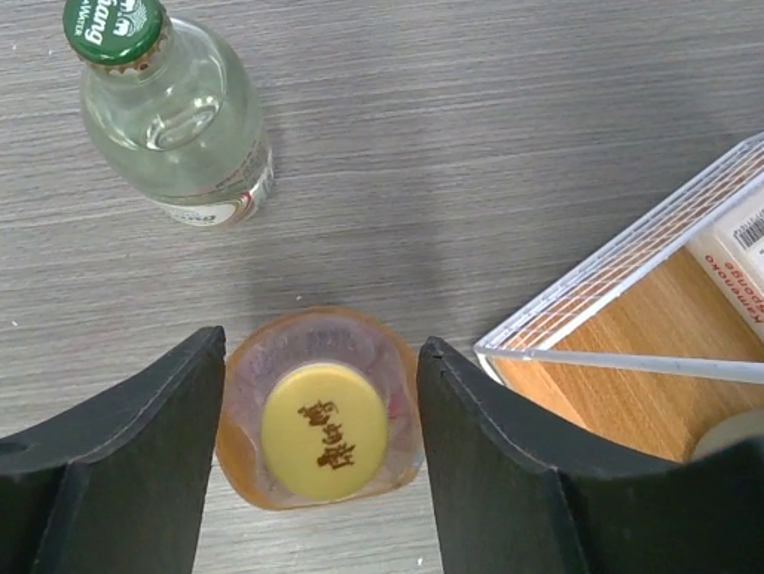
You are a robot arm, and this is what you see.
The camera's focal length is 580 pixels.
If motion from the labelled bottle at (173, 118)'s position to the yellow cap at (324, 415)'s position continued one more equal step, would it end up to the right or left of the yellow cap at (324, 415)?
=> right
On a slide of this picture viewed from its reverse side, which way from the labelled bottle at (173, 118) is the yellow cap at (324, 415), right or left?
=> left
